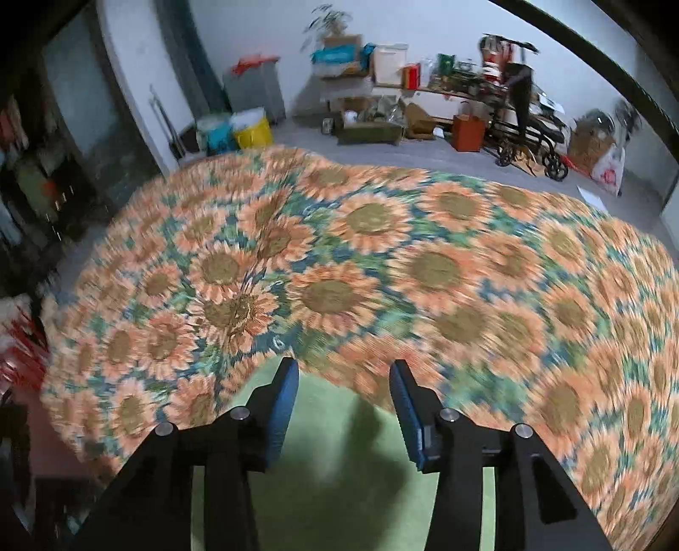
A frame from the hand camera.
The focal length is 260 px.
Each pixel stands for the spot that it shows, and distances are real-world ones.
Operator: Let me check the distance from point x=360, y=96 to point x=384, y=344. Use a full sentence.
Robot: The direct distance between point x=360, y=96 and point x=384, y=344 works out to 221.4 cm.
Operator: From where the camera sits, does point x=397, y=345 lie nearer than point x=402, y=254? Return a boolean.
Robot: True
Operator: How far is point x=360, y=96 from me, looking through this camera? Use a full sentence.
Robot: The depth of point x=360, y=96 is 166.1 cm.
